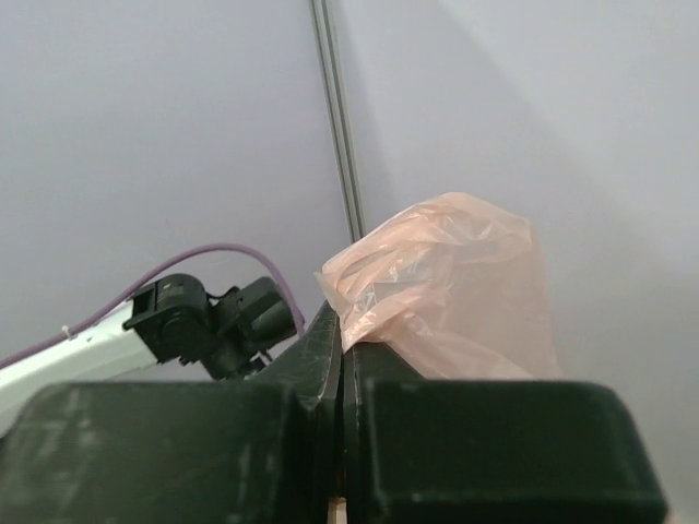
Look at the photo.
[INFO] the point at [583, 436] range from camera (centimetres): 3.2
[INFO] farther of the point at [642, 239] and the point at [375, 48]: point at [375, 48]
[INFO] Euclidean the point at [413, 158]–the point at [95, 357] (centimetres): 58.1
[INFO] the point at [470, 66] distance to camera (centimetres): 59.5
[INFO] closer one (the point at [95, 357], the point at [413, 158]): point at [95, 357]
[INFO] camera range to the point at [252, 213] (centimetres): 86.0
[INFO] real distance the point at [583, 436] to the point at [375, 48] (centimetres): 80.2
